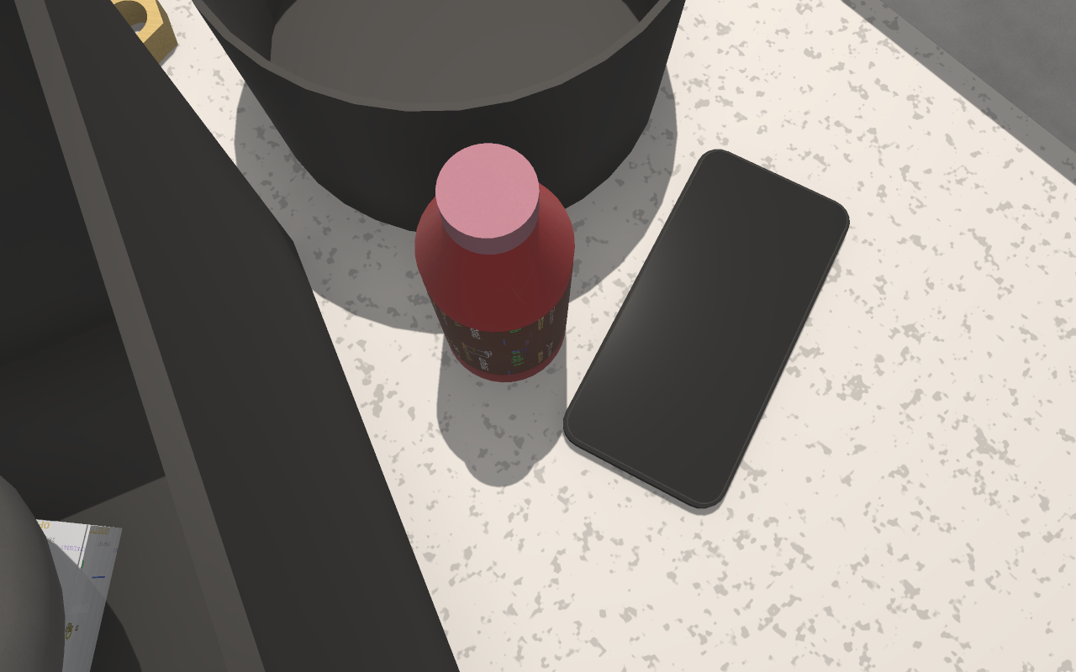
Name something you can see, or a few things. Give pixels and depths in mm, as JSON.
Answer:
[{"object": "phone", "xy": [707, 328], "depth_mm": 366}]

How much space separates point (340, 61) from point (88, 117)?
0.26 metres

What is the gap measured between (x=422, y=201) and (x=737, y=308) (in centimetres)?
14.4

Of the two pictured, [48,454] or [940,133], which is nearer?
[48,454]

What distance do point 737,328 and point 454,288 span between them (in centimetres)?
15.0

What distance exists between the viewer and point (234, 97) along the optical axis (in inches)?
15.96

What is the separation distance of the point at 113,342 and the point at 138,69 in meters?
0.19

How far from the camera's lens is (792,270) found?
0.37m

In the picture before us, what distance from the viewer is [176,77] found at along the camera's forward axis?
16.07 inches

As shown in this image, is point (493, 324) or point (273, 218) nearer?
point (493, 324)

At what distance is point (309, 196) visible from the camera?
1.284 ft

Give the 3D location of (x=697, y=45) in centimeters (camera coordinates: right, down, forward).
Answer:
(7.9, -14.3, 41.3)

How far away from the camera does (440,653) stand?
30.9cm

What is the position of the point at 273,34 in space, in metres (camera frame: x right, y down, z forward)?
(-0.130, -0.148, 0.410)

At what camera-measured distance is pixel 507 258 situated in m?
0.26

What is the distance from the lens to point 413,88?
0.40 m

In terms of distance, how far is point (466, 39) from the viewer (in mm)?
409
